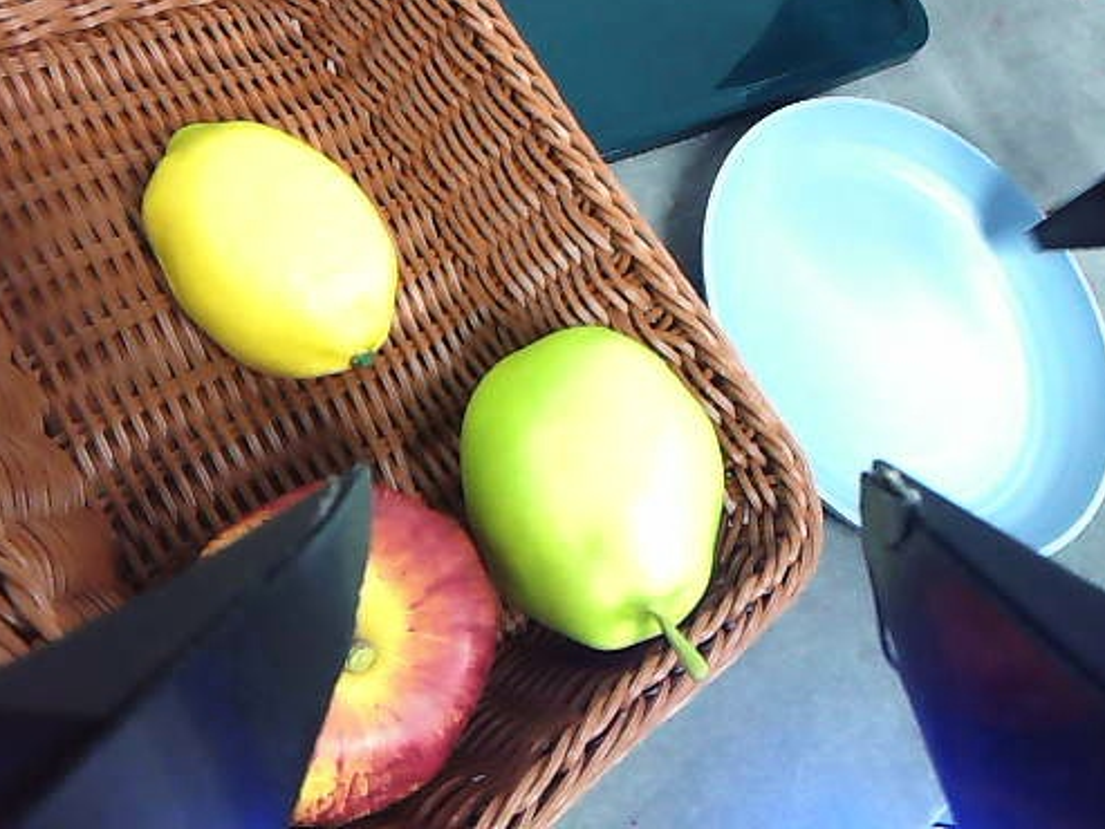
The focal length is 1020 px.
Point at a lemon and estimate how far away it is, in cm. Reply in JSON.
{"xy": [272, 249], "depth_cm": 26.4}
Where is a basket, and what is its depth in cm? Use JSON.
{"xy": [469, 90], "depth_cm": 33.1}
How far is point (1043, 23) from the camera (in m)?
0.578
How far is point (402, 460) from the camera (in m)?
0.305
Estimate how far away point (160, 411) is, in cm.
28.3
